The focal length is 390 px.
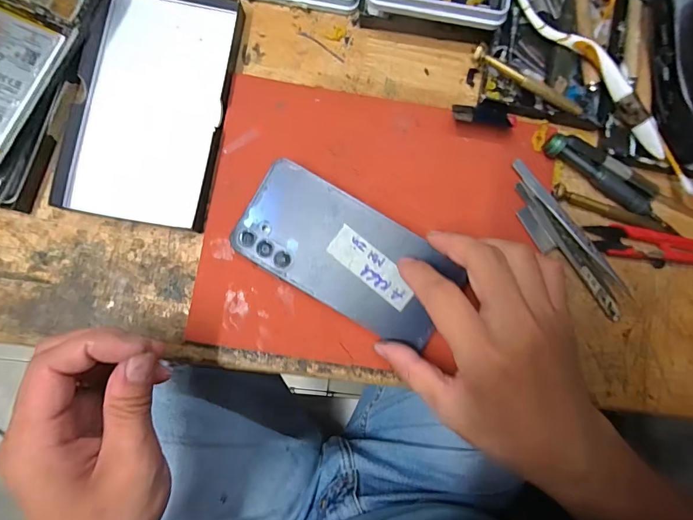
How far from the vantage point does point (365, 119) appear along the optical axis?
12.01 inches

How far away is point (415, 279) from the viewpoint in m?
0.24

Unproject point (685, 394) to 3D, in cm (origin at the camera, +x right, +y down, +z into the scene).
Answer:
(26.1, 10.4, 28.7)

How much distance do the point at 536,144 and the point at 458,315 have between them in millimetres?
170

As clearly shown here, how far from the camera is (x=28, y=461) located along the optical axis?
0.623 ft

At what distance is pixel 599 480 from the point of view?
0.21 metres

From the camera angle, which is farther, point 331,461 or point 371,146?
point 331,461

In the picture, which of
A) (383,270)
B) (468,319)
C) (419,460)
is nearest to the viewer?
(468,319)

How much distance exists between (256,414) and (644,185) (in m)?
0.43

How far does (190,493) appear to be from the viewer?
349mm

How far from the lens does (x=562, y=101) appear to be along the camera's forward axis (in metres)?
0.29

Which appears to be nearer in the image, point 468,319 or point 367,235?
point 468,319

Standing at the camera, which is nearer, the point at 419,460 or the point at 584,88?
the point at 584,88

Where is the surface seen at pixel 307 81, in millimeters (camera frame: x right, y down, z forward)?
(-29, -139, 313)

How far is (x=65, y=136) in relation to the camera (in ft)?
0.98

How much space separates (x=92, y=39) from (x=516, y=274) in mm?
335

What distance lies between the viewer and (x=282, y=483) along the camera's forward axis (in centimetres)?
39.3

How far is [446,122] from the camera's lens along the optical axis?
11.90 inches

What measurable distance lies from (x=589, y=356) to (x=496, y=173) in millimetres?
157

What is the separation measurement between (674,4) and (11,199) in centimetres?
47.5

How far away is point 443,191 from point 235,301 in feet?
0.58

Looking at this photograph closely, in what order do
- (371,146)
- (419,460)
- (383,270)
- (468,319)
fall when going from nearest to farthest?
(468,319) < (383,270) < (371,146) < (419,460)

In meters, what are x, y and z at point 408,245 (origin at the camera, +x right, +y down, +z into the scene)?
(0.043, -0.010, 0.272)
